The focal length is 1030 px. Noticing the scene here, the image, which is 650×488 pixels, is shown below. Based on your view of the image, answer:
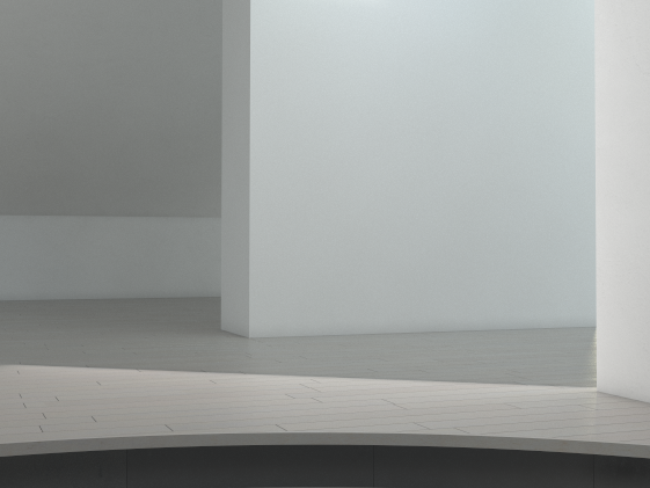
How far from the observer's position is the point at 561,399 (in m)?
4.01

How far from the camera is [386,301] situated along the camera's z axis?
6973 mm

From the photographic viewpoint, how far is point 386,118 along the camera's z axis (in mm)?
6970

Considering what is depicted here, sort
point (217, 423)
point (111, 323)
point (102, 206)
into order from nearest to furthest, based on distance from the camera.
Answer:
point (217, 423) < point (111, 323) < point (102, 206)

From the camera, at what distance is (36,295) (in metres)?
11.1

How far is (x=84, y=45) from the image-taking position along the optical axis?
9.28 metres

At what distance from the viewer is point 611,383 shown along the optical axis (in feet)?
13.6

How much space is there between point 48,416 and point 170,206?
7949 mm

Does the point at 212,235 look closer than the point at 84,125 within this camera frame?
No

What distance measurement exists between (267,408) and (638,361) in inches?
57.0

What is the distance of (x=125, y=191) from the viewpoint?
36.4ft

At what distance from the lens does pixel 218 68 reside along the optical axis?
9.87 metres

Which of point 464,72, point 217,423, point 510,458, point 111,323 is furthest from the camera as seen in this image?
point 111,323

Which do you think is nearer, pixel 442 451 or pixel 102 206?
pixel 442 451

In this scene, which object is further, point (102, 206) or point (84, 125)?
point (102, 206)

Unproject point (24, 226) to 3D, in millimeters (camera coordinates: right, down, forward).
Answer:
(-3217, -189, 11056)

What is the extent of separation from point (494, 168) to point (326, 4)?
1662mm

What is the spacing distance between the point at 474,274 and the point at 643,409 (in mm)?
3480

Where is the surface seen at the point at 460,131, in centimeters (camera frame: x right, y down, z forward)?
(95, -79, 717)

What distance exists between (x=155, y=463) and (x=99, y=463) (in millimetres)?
174

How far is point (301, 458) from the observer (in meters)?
3.30

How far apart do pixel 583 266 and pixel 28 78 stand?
5.30 m

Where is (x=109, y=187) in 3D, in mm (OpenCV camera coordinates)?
(-2296, -607, 10965)
